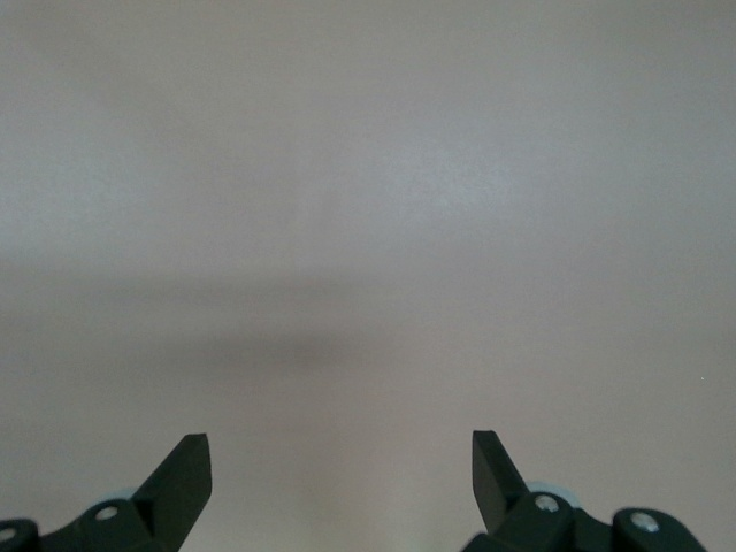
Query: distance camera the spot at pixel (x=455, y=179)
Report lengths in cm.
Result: 59.2 centimeters from the camera.
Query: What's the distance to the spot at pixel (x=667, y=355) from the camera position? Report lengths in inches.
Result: 24.3 inches, roughly.
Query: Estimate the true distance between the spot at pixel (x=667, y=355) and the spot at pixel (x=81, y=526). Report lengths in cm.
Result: I'd say 70.9 centimeters.
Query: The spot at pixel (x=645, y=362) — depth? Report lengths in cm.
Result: Looks like 61.9 centimeters.
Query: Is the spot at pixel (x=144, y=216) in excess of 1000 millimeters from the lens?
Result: No
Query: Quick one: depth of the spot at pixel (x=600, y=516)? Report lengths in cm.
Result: Estimated at 65.1 centimeters.
